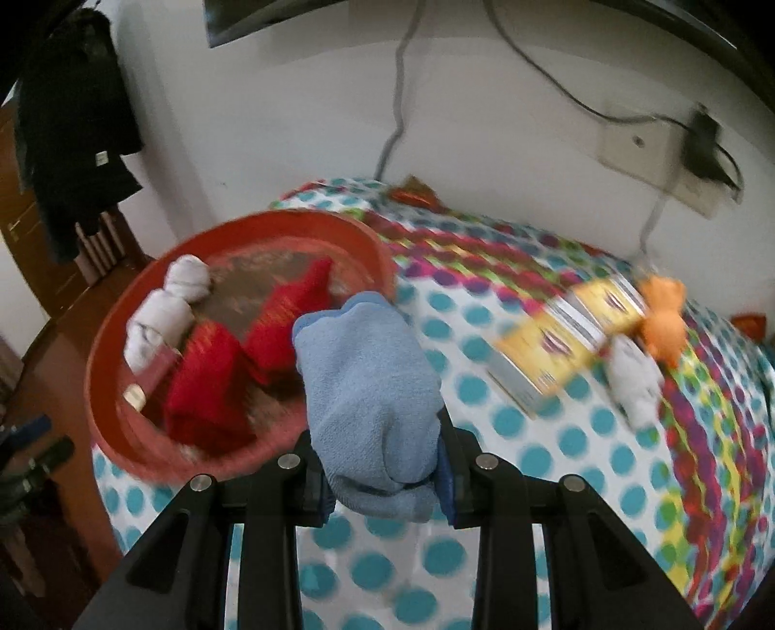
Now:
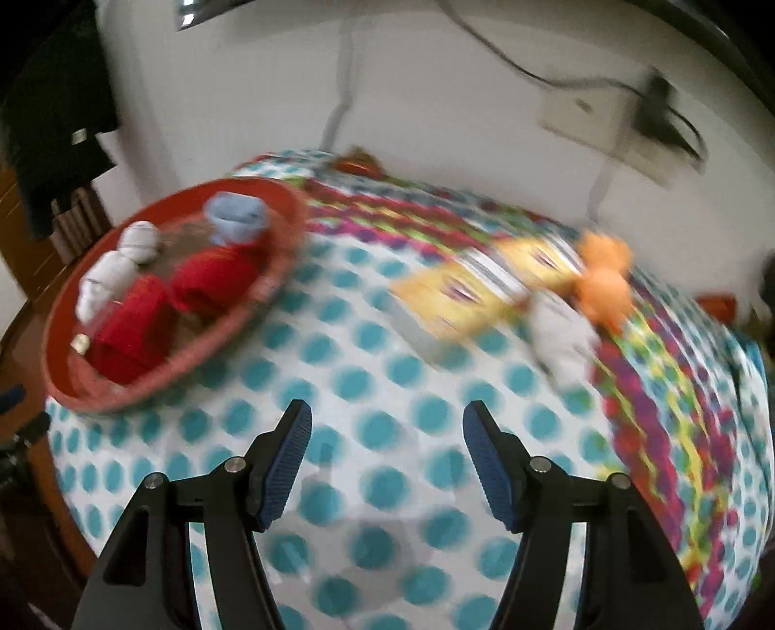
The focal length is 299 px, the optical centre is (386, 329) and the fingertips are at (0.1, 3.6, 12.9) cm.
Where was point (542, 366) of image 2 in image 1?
[619, 407]
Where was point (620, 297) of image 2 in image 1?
[678, 335]
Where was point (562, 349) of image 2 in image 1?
[638, 393]
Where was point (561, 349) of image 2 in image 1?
[637, 393]
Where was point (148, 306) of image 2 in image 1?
[220, 363]
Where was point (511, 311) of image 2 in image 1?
[593, 358]
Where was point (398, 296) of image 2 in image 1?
[503, 352]
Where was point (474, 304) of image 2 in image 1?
[567, 356]
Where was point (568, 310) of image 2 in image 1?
[639, 353]
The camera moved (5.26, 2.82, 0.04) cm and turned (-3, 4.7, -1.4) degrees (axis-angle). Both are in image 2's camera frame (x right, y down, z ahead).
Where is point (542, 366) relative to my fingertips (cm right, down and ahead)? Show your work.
In image 1: (619, 407)
Lens distortion: too large to triangulate
Depth by eye ≈ 19.1 cm
Right of the camera ≈ 11.1 cm
Down from the camera ≈ 2.6 cm
Offset = (right, down, depth) - fingertips = (11.1, 2.6, 19.1) - (0.1, 3.6, 12.9) = (11.0, -1.0, 6.2) cm
Would the fingertips close on that exact spot? no
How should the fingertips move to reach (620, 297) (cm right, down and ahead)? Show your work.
In image 1: (678, 335)
Lens distortion: too large to triangulate
Depth by eye ≈ 18.4 cm
Right of the camera ≈ 18.8 cm
Down from the camera ≈ -2.5 cm
Offset = (right, down, depth) - fingertips = (18.8, -2.5, 18.4) - (0.1, 3.6, 12.9) = (18.7, -6.1, 5.5) cm
Would the fingertips close on that exact spot? no
